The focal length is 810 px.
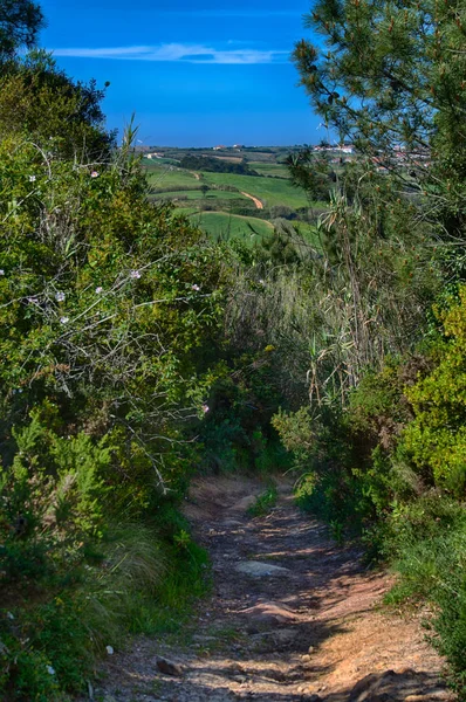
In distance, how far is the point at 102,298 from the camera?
6664 mm

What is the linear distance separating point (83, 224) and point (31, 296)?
152 cm

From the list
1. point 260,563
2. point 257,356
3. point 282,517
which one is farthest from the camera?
point 257,356

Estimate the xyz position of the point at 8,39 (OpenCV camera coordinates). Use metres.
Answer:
(-4.33, -6.03, 15.60)

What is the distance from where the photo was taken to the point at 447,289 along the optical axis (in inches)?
367

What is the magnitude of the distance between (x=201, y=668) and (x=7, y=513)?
2210mm

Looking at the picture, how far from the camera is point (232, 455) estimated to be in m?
13.8

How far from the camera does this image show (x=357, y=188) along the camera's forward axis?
364 inches

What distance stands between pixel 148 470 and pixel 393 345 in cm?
380

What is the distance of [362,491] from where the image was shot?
792 cm

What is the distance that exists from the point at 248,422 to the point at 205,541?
5212 millimetres

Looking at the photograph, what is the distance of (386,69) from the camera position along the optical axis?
962 cm

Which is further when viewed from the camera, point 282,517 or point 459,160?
point 282,517

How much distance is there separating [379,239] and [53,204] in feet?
13.0

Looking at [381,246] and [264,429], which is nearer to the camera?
[381,246]

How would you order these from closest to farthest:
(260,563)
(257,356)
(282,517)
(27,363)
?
(27,363) < (260,563) < (282,517) < (257,356)

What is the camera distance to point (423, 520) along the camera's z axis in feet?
23.2

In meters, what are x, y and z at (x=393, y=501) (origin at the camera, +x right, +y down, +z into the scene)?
(1.48, 1.38, 7.41)

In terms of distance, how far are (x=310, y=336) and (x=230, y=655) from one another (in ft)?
24.1

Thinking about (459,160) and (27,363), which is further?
(459,160)

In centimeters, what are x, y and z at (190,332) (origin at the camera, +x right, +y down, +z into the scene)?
(-40, -17, 747)

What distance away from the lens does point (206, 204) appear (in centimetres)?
1638

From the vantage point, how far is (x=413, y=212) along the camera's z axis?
9.49 m
